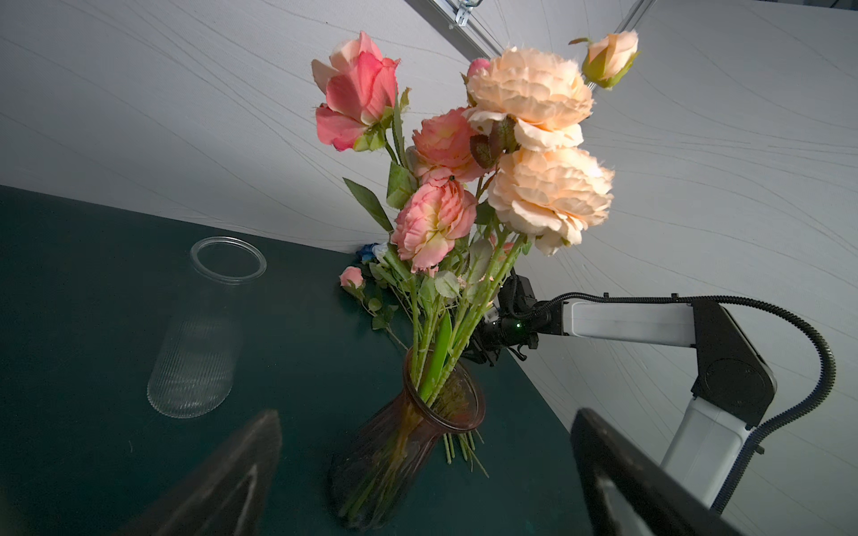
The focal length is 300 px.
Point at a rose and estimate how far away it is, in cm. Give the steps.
Pixel: (549, 196)
Endpoints: (503, 156), (595, 225)
Size in pixels = sqrt((595 - 503)**2 + (225 - 156)**2) = 115 px
Real size ~ 6.8 cm
Distance = focal length * real size / size in pixels = 300 * 6.8 / 115 = 17.7 cm
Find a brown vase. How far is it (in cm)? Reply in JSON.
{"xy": [376, 467], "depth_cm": 32.4}
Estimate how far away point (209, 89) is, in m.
0.478
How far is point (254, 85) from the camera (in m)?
0.502
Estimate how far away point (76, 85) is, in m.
0.411
